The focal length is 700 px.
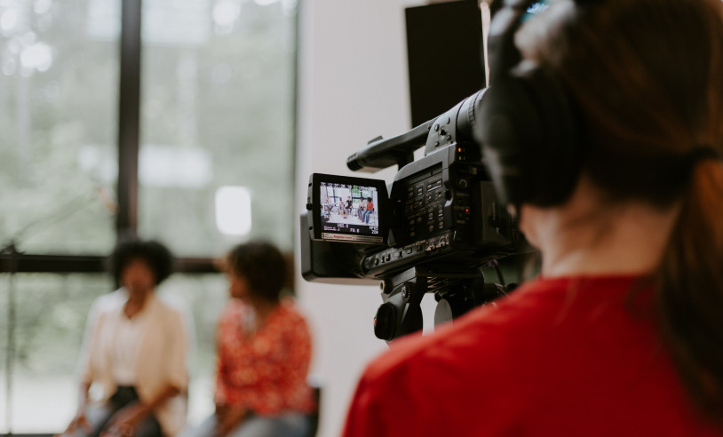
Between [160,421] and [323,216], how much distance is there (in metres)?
2.09

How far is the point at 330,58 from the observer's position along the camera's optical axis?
360 cm

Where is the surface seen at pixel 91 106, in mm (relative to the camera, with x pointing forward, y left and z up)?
(3793, 1468, 612)

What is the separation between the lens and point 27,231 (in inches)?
142

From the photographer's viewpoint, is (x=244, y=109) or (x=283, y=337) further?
(x=244, y=109)

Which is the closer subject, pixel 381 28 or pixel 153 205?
pixel 381 28

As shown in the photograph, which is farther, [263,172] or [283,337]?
[263,172]

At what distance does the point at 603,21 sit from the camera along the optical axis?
1.69ft

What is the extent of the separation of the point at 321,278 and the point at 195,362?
2.63m

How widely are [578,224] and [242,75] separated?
376 centimetres

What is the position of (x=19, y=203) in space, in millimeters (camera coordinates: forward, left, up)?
(3623, 1776, 76)

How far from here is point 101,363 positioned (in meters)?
3.10

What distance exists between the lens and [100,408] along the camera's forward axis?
3.01 metres

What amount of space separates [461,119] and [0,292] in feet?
10.5

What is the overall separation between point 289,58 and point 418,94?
2410 mm

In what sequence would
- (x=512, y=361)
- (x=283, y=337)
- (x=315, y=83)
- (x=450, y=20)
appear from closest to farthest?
(x=512, y=361), (x=450, y=20), (x=283, y=337), (x=315, y=83)

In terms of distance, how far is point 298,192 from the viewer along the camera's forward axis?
4078 mm

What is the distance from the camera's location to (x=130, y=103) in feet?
12.5

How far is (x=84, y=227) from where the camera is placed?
372cm

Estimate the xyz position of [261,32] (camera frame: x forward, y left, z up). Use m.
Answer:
(4.14, 0.59, 1.11)

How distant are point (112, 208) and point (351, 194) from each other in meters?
2.54

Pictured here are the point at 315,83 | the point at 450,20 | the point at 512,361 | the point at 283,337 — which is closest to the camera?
the point at 512,361

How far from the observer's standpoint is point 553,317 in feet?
1.65
